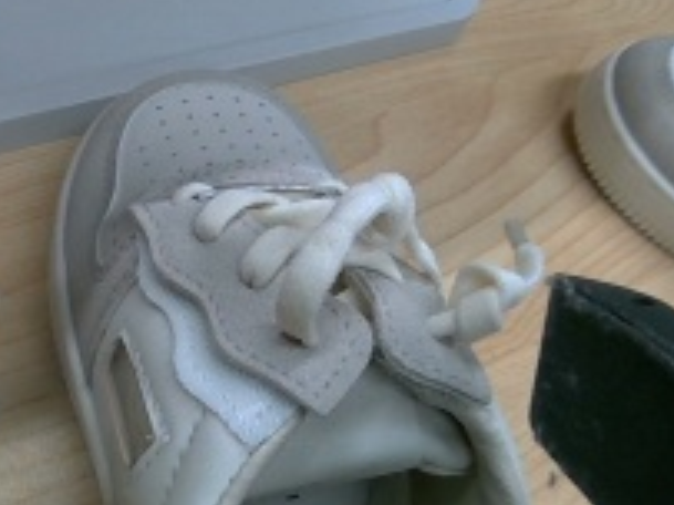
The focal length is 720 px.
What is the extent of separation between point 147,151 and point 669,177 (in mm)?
173

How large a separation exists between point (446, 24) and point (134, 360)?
0.185 metres

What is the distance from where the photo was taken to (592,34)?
0.306 metres

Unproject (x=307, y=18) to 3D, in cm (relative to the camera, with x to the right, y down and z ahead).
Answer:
(-1.0, -7.5, 23.5)

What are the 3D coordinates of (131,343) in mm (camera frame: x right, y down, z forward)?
(-35, 16, 119)

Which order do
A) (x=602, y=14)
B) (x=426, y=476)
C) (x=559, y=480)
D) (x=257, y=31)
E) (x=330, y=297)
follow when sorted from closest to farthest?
1. (x=330, y=297)
2. (x=426, y=476)
3. (x=559, y=480)
4. (x=257, y=31)
5. (x=602, y=14)

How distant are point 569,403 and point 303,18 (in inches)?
6.74

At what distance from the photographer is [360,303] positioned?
4.64 inches

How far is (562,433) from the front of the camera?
9.8 centimetres

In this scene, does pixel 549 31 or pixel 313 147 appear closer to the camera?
pixel 313 147

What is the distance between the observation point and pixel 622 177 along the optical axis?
0.834 ft

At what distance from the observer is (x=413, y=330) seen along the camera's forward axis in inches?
4.56

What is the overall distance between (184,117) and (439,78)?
0.417ft

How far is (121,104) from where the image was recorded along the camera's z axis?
0.161 m

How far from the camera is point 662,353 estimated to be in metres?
0.083

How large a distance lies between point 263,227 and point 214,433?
0.036 m

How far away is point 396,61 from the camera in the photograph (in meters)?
0.255

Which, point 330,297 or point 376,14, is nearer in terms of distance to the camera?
point 330,297

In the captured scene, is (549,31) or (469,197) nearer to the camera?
(469,197)

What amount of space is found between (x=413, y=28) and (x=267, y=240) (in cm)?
15.7

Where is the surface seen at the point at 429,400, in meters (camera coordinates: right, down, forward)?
(0.014, 0.023, 0.116)

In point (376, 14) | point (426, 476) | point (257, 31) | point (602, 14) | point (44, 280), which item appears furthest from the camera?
point (602, 14)

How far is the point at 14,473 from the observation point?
0.463ft
